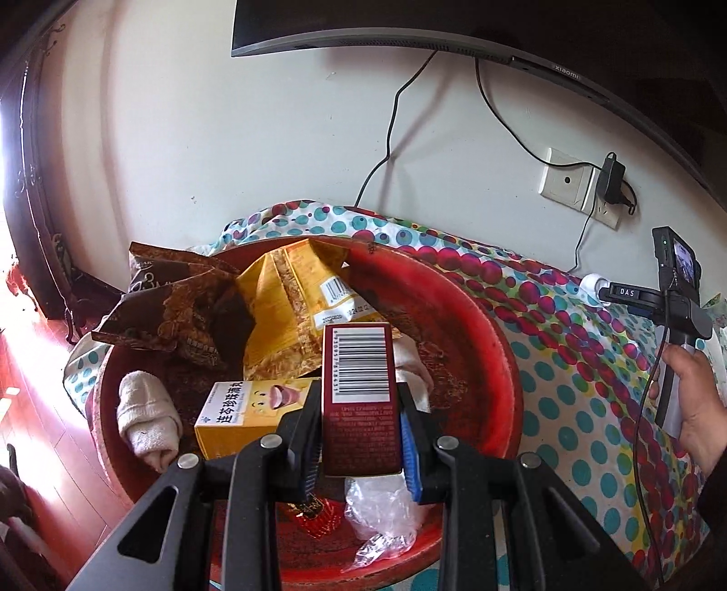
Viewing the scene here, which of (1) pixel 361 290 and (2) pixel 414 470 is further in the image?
(1) pixel 361 290

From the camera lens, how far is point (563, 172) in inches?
12.39

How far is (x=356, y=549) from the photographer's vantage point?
117mm

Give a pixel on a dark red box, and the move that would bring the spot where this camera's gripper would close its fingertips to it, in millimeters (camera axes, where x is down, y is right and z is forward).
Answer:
(359,400), offset (-2, 1, -30)

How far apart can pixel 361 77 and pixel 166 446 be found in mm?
522

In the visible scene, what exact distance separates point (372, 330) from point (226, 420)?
0.093 meters

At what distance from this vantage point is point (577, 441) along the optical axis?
16.9cm

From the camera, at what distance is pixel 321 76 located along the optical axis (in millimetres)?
347

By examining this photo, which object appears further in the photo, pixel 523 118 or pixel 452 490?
pixel 523 118

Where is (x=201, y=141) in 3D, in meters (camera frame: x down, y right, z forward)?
(-0.396, -0.363, 0.476)

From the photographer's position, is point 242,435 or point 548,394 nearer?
point 242,435

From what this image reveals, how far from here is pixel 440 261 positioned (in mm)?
367

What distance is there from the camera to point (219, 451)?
127mm

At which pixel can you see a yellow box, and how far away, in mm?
[246,414], 137 mm

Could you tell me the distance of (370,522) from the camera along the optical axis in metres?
0.111

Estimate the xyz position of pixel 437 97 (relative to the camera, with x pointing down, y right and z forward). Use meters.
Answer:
(-0.336, 0.122, 0.324)

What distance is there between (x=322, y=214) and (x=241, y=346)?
29.1 centimetres

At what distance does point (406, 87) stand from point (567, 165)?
28.3cm

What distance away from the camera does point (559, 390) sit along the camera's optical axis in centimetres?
21.3

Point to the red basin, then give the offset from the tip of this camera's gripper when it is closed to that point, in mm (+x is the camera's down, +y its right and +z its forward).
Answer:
(473,318), offset (-31, 104, 109)
